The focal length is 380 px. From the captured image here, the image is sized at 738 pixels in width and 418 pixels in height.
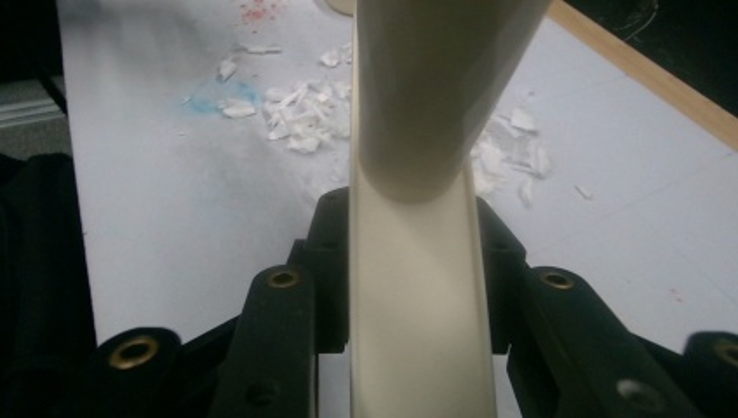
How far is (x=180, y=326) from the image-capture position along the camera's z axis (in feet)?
0.63

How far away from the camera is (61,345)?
210mm

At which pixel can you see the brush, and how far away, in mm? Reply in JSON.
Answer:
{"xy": [418, 288], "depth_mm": 76}

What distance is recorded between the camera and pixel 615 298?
23.1 centimetres

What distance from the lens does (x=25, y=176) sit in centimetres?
28.7

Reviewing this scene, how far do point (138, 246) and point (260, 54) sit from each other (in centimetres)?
20.3

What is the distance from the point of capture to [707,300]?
9.39 inches

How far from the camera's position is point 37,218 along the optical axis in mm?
251

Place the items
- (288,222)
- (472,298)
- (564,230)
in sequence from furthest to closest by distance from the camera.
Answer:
(564,230) > (288,222) > (472,298)

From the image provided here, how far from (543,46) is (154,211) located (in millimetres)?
406

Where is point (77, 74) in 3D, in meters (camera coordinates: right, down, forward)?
(-0.230, -0.106, 0.296)

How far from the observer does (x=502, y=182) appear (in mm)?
279

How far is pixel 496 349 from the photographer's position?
78mm

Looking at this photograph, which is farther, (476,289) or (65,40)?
(65,40)

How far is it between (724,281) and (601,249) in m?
0.08

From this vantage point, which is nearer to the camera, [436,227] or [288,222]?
[436,227]

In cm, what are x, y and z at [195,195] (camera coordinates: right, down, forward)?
(-11.0, -0.8, 24.0)

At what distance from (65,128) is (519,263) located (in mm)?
1403
